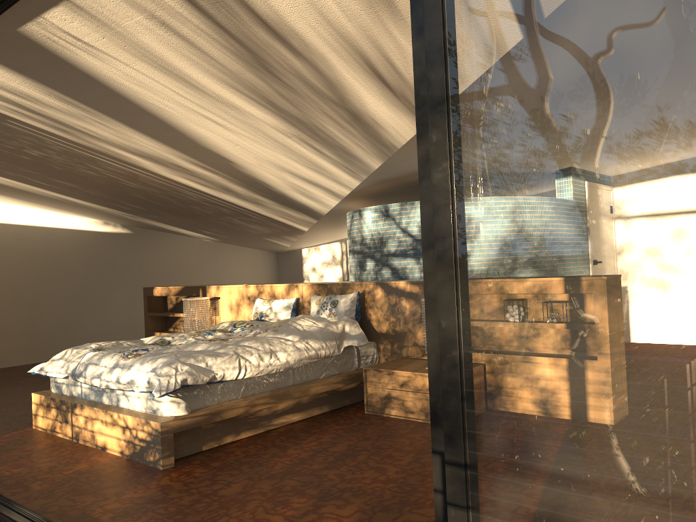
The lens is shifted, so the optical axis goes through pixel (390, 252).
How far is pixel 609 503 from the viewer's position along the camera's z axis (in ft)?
3.58

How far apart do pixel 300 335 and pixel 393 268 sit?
1713mm

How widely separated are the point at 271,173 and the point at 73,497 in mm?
3467

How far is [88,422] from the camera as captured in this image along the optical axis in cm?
401

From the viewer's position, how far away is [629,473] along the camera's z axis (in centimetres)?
107

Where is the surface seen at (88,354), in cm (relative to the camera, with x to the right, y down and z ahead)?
(-216, 73, 429)

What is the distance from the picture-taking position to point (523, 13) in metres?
1.18

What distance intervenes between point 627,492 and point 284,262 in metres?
10.7

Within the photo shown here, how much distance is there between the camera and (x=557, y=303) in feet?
3.76

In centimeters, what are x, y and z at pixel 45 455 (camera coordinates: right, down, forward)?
(-220, 130, 384)

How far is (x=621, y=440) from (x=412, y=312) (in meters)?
3.88

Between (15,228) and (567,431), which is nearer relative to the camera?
(567,431)

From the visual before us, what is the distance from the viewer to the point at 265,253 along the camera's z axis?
11367mm

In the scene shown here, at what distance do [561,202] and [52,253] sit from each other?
8.84 m

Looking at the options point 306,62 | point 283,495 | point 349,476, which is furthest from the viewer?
point 306,62

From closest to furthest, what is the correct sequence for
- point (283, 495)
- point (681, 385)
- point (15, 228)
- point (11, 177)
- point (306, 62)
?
point (681, 385) < point (283, 495) < point (306, 62) < point (11, 177) < point (15, 228)

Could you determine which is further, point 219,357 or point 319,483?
point 219,357

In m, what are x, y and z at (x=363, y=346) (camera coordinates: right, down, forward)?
(-0.22, 0.79, 5.02)

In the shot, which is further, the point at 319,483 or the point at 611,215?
the point at 319,483

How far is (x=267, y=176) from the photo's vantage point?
19.6ft

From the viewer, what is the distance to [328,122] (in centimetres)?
437

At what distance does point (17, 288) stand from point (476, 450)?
851 cm

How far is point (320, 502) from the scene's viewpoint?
2.87m
